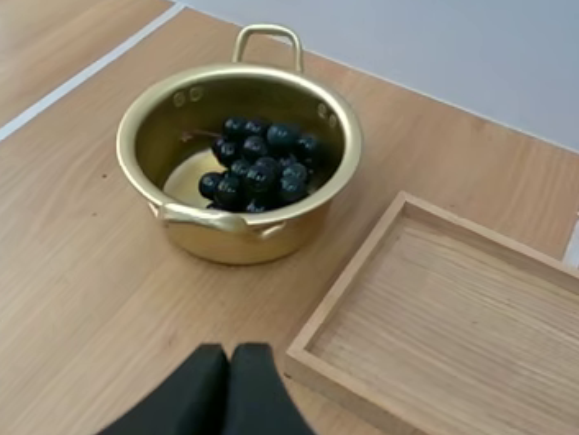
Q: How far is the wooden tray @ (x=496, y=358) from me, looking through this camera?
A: about 39.8 centimeters
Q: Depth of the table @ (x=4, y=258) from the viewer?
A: about 45.0 centimeters
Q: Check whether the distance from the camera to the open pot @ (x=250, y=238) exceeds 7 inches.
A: yes
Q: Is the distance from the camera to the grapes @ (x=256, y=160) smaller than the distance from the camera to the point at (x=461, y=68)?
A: yes
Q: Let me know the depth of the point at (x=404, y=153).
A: about 53.5 centimeters
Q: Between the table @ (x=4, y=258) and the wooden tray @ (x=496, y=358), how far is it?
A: about 33.8 centimeters
